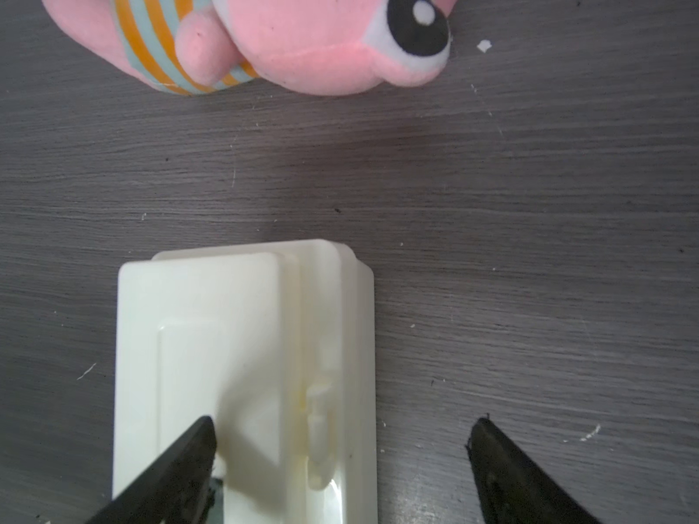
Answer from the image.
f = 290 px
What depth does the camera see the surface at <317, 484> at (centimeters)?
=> About 10.0 centimeters
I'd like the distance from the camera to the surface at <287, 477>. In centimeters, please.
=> About 9.5 centimeters
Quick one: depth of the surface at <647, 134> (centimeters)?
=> About 14.9 centimeters
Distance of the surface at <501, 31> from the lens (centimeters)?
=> About 17.3 centimeters
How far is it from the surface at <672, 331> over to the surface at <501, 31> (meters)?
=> About 0.178 meters
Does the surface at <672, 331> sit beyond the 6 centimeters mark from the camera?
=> Yes
